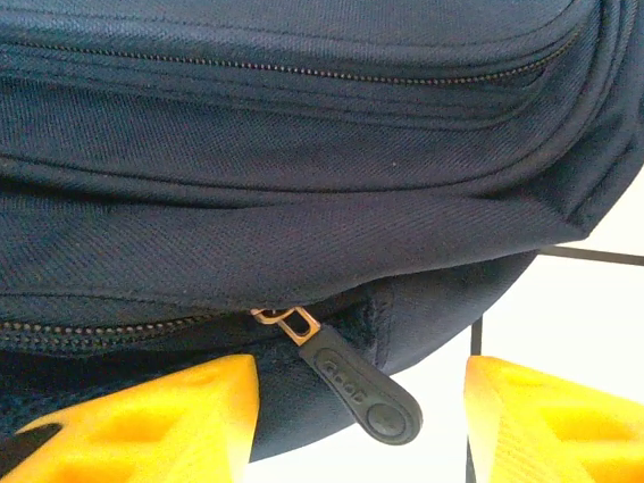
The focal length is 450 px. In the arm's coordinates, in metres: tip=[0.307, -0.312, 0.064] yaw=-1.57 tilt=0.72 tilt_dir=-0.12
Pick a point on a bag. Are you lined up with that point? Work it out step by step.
Bag: at (350, 131)
Where the gripper would land if lowered vertically: (361, 376)
Offset right in the picture ≈ -0.003 m
Offset up in the picture ≈ 0.056 m
Picture right, in the arm's axes = (cos(yaw), sin(yaw)) = (cos(-1.57), sin(-1.57)) = (0.001, -1.000)
Picture up, in the arm's axes = (-sin(yaw), cos(yaw)) = (1.000, 0.001)
Move = offset right * picture right + offset up * picture up = -0.003 * (0.001, -1.000) + 0.056 * (1.000, 0.001) = (0.056, 0.003) m
Goal = tip + move = (0.307, -0.312) + (0.056, 0.003) = (0.363, -0.309) m
Distance to move = sqrt(0.056^2 + 0.003^2) = 0.056 m
Lined up (within 0.02 m)? 0.056 >= 0.02, so no
